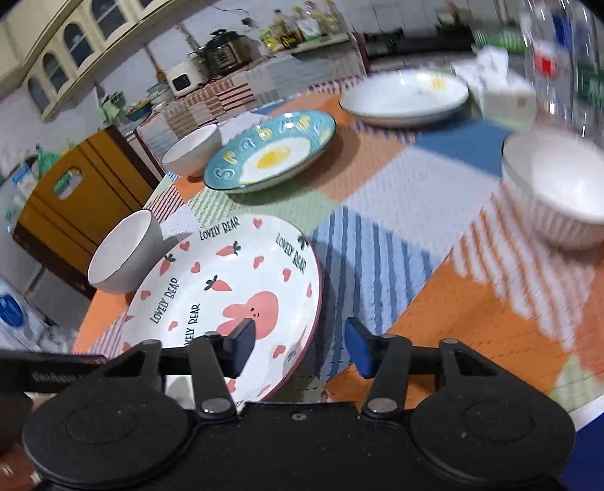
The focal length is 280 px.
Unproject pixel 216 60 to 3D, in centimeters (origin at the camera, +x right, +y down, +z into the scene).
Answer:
(-46.0, -113.2, 123.4)

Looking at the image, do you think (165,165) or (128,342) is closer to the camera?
(128,342)

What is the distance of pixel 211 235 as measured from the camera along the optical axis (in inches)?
11.09

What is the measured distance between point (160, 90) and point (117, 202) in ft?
4.40

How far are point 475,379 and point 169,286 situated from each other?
0.920 ft

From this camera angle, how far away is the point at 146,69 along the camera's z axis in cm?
141.4

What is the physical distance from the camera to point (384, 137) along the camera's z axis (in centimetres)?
33.3

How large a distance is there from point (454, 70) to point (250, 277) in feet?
1.47

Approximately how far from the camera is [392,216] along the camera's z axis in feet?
0.80

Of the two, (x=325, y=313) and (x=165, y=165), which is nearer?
(x=325, y=313)

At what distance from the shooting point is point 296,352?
0.16 metres

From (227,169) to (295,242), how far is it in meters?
0.25

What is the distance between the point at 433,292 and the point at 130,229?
0.37 meters

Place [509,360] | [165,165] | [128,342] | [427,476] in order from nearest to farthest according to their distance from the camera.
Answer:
[427,476] → [509,360] → [128,342] → [165,165]

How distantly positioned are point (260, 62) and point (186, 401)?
1.53 metres

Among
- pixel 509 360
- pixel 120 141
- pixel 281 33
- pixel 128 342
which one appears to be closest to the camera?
pixel 509 360

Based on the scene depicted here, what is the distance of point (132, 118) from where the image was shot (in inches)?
60.22

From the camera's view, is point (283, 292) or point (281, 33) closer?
point (283, 292)

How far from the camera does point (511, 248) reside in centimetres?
17.6

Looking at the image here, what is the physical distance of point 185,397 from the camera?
182 millimetres

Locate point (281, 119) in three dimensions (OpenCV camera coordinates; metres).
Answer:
(-0.027, -0.235, 0.421)

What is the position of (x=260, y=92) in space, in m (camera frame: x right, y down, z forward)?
(-0.187, -0.836, 1.200)

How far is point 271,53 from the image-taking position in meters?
1.31
